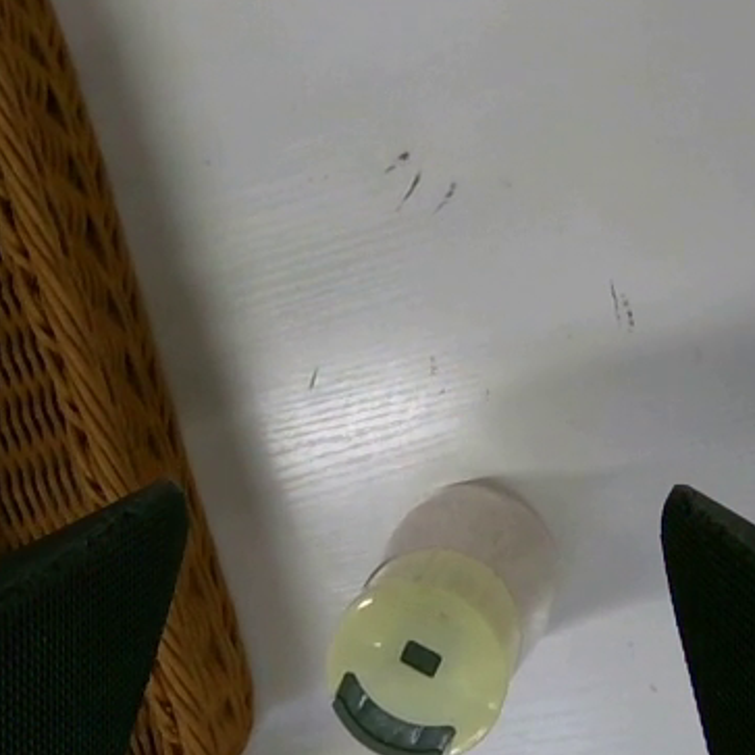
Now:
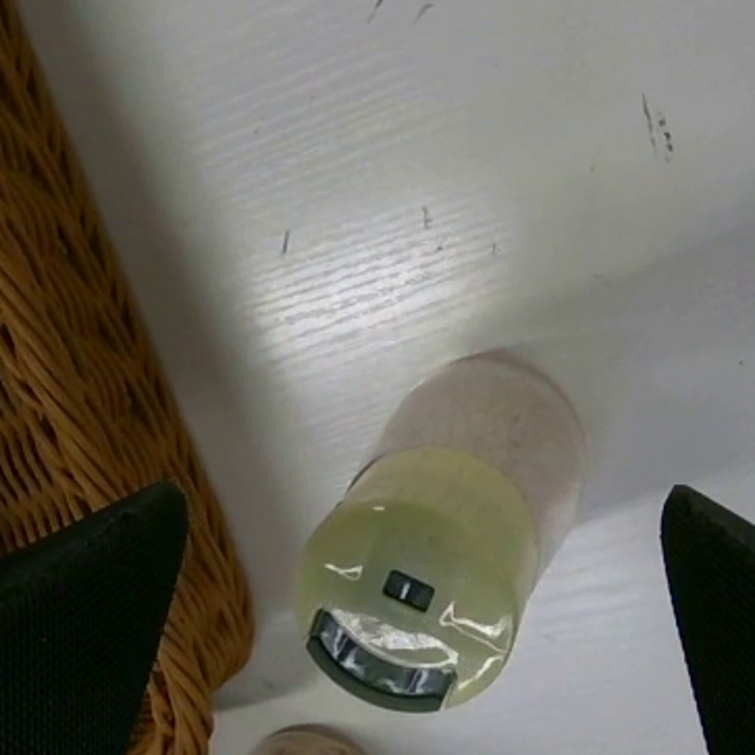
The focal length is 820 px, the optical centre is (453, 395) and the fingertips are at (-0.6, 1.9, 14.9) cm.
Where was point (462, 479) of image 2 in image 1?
[465, 571]
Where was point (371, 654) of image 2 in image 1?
[386, 713]
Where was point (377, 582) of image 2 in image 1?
[396, 650]
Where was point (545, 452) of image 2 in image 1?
[525, 563]
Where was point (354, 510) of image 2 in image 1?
[377, 591]
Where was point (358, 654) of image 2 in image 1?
[375, 713]
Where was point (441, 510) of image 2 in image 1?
[450, 593]
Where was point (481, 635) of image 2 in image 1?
[478, 698]
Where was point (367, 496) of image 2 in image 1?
[387, 582]
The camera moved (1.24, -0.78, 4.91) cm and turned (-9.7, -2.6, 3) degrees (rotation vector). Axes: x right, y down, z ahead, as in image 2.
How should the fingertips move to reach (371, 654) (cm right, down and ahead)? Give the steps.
Same point in image 1: (386, 713)
Lens distortion: small
Without the rotation = (386, 713) rotated by (9.7, 2.6, -3) degrees = (438, 563)
Parallax in y = 563 - 654 = -91 px
Pixels from centre = 563 - 395 = 168 px
Depth = (focal length * move down - pixels from centre * move ahead) / parallax = (820 * (-0.78) - 168 * 4.91) / (-91) = (-639.6 - 824.88) / (-91) = -1464.48 / (-91) = 16.1 cm
Right of the camera = (x - centre x) * depth / focal length = (371 - 453) * 16.1 / 820 = -1.6 cm
Down from the camera = (y - centre y) * depth / focal length = (654 - 395) * 16.1 / 820 = 5.1 cm
From the fingertips = (right, down, depth) - fingertips = (-1.6, 5.1, 16.1) - (-0.6, 1.9, 14.9) = (-1.0, 3.2, 1.2) cm
Between the fingers? no
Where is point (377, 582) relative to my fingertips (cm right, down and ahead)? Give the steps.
Same point in image 1: (396, 650)
Lens distortion: small
Without the rotation = (396, 650) rotated by (9.7, 2.6, -3) degrees = (444, 505)
Parallax in y = 505 - 582 = -77 px
Pixels from centre = 505 - 395 = 110 px
Depth = (focal length * move down - pixels from centre * move ahead) / parallax = (820 * (-0.78) - 110 * 4.91) / (-77) = (-639.6 - 540.1) / (-77) = -1179.7 / (-77) = 15.3 cm
Right of the camera = (x - centre x) * depth / focal length = (377 - 453) * 15.3 / 820 = -1.4 cm
Down from the camera = (y - centre y) * depth / focal length = (582 - 395) * 15.3 / 820 = 3.5 cm
From the fingertips = (right, down, depth) - fingertips = (-1.4, 3.5, 15.3) - (-0.6, 1.9, 14.9) = (-0.8, 1.6, 0.4) cm
Between the fingers? maybe
